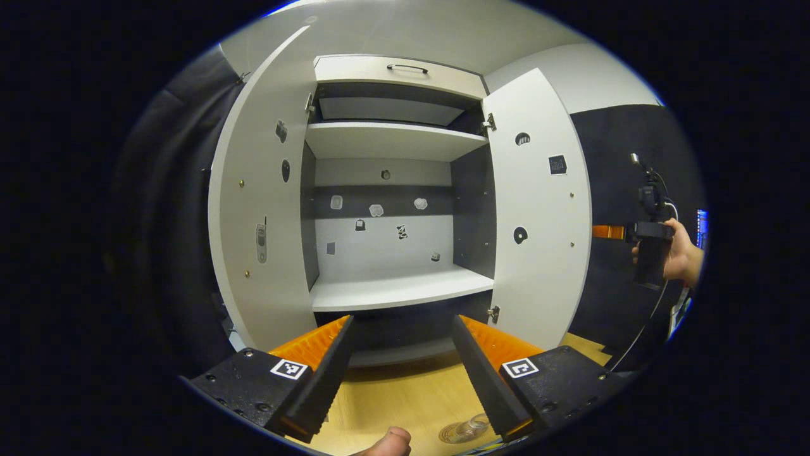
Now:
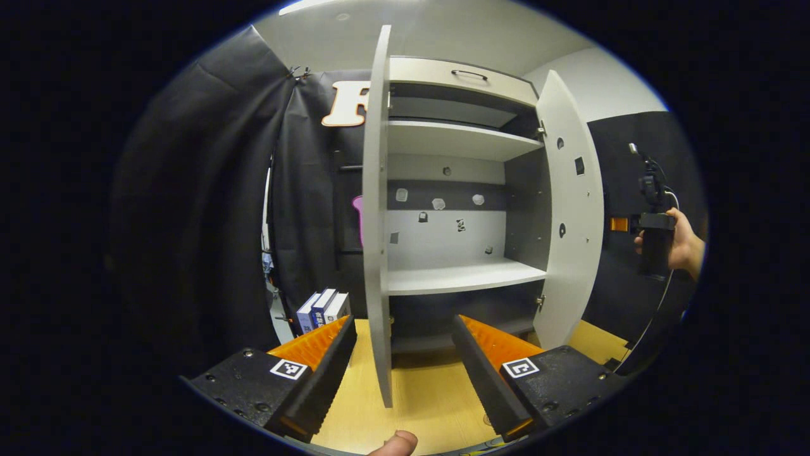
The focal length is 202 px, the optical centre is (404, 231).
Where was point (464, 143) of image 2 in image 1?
[400, 143]
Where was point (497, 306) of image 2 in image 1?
[448, 316]
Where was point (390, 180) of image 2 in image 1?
[324, 187]
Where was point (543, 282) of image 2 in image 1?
[491, 292]
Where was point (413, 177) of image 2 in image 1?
[348, 182]
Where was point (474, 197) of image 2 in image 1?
[416, 202]
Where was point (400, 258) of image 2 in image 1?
[337, 270]
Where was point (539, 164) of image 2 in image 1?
[484, 162]
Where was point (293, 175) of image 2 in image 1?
hidden
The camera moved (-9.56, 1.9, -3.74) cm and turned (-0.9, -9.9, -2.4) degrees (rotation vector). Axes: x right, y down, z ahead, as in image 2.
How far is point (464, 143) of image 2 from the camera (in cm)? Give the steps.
Same point in image 1: (400, 143)
Lens distortion: too large to triangulate
Estimated depth ≈ 54.3 cm
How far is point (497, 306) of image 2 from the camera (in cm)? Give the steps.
Same point in image 1: (448, 316)
Lens distortion: too large to triangulate
Estimated depth ≈ 63.7 cm
